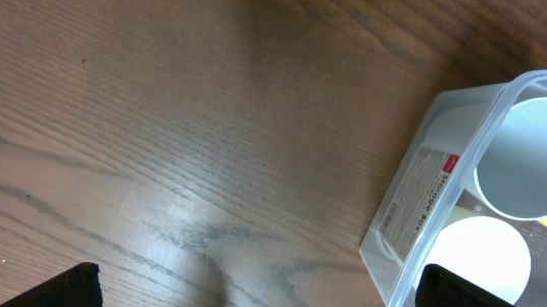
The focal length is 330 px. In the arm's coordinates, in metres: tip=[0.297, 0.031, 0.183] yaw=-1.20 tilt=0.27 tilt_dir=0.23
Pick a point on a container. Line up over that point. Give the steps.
Container: at (426, 193)
Spot straight below the gripper: (245, 161)
Error right in the image: about 0.120 m
Error up in the image: about -0.008 m
Image right, in the arm's axes = (cos(yaw), sin(yaw)) = (cos(-1.20), sin(-1.20)) = (0.362, -0.932)
Image up, in the arm's axes = (-sin(yaw), cos(yaw)) = (0.932, 0.362)
Move = error right * image right + error up * image up = 0.120 * (0.362, -0.932) + (-0.008) * (0.932, 0.362) = (0.036, -0.115) m
New position = tip + move = (0.297, 0.031) + (0.036, -0.115) = (0.333, -0.084) m
Length of the move = sqrt(0.036^2 + (-0.115)^2) = 0.121 m
Lined up before moving (within 0.02 m)? 0.121 >= 0.02, so no
